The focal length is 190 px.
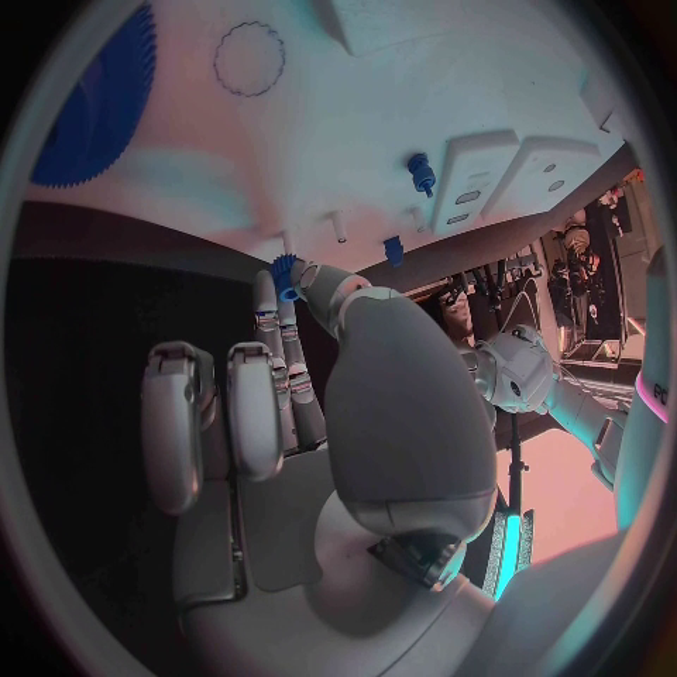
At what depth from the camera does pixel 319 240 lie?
165 mm

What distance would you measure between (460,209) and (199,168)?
20.1cm

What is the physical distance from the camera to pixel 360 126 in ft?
0.22

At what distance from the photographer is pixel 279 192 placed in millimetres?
97

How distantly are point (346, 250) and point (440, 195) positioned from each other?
106 mm

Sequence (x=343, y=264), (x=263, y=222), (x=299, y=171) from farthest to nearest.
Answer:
(x=343, y=264) → (x=263, y=222) → (x=299, y=171)

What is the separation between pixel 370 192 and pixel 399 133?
0.150ft

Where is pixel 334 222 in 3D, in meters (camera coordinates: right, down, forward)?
(0.001, -0.070, 0.134)

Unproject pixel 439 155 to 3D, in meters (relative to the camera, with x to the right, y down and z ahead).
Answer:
(0.068, -0.093, 0.089)

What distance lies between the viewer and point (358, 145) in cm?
8.0

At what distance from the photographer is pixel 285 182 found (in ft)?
0.30

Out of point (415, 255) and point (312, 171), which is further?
point (415, 255)

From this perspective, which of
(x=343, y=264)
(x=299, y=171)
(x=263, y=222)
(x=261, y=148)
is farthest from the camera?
(x=343, y=264)

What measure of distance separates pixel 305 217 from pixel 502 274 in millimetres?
781

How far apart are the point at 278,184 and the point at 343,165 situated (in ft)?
0.12

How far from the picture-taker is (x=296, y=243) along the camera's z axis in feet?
0.52

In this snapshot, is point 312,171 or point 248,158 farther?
point 312,171

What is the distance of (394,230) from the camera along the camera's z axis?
18.1 centimetres

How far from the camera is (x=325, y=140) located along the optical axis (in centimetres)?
7.3

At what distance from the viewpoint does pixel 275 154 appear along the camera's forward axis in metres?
0.07

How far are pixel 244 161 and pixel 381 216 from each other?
11.9cm

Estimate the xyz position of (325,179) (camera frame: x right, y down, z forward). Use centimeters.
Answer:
(-0.5, -7.5, 9.8)
